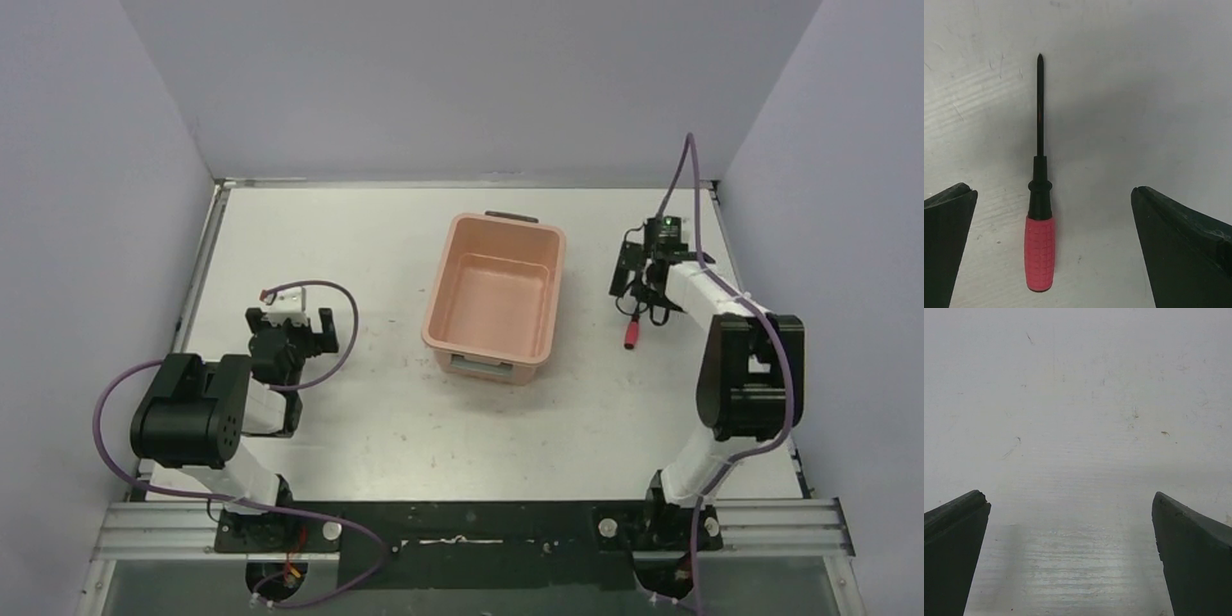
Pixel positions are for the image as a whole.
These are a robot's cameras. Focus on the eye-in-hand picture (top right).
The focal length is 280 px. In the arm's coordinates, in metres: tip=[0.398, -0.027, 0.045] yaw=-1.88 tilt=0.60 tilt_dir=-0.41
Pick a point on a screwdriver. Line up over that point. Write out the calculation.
Screwdriver: pixel (1040, 247)
Spot straight below the gripper: (1048, 163)
Gap right in the picture ≈ -0.006 m
Gap up in the picture ≈ -0.057 m
Picture right, in the arm's axes = (cos(yaw), sin(yaw)) = (cos(-1.88), sin(-1.88)) = (-0.304, -0.953)
Picture up, in the arm's axes = (-sin(yaw), cos(yaw)) = (0.953, -0.304)
Move = gap right · picture right + gap up · picture up = -0.006 · (-0.304, -0.953) + (-0.057) · (0.953, -0.304) = (-0.052, 0.023) m
Target = tip + move = (0.398, -0.027) + (-0.052, 0.023) = (0.346, -0.004) m
Length of the move = √((-0.052)² + 0.023²) = 0.057 m
Already lined up (within 0.02 m)? 0.057 ≥ 0.02, so no
